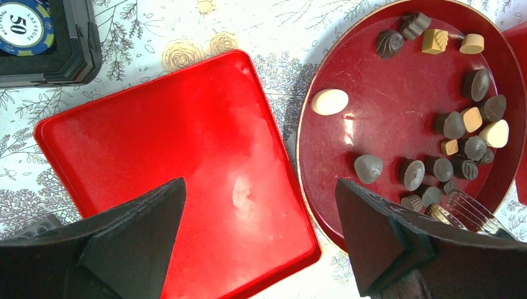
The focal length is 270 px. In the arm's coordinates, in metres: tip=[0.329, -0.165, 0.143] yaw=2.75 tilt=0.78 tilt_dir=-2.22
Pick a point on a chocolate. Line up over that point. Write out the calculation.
Chocolate: pixel (452, 124)
Where the gripper would land: (231, 155)
Error right in the picture ~ 0.252 m
Error up in the picture ~ 0.032 m
Picture right, in the arm's axes = (cos(yaw), sin(yaw)) = (cos(2.75), sin(2.75)) = (-0.924, 0.382)
Picture up, in the arm's axes = (-sin(yaw), cos(yaw)) = (-0.382, -0.924)
Move = error right * picture right + error up * picture up = 0.252 * (-0.924, 0.382) + 0.032 * (-0.382, -0.924) = (-0.245, 0.067) m
New position = tip + move = (0.329, -0.165) + (-0.245, 0.067) = (0.084, -0.098) m
Length of the move = sqrt((-0.245)**2 + 0.067**2) = 0.254 m
Lined up already (within 0.02 m)? 0.254 >= 0.02, so no
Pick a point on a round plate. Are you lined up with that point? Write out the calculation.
Round plate: pixel (398, 93)
Where the gripper would land: (231, 155)
Error right in the picture ~ 0.190 m
Error up in the picture ~ 0.067 m
Picture right, in the arm's axes = (cos(yaw), sin(yaw)) = (cos(2.75), sin(2.75)) = (-0.924, 0.382)
Picture up, in the arm's axes = (-sin(yaw), cos(yaw)) = (-0.382, -0.924)
Move = error right * picture right + error up * picture up = 0.190 * (-0.924, 0.382) + 0.067 * (-0.382, -0.924) = (-0.201, 0.011) m
New position = tip + move = (0.329, -0.165) + (-0.201, 0.011) = (0.128, -0.154) m
Length of the move = sqrt((-0.201)**2 + 0.011**2) = 0.201 m
Lined up (within 0.02 m)? 0.201 >= 0.02, so no
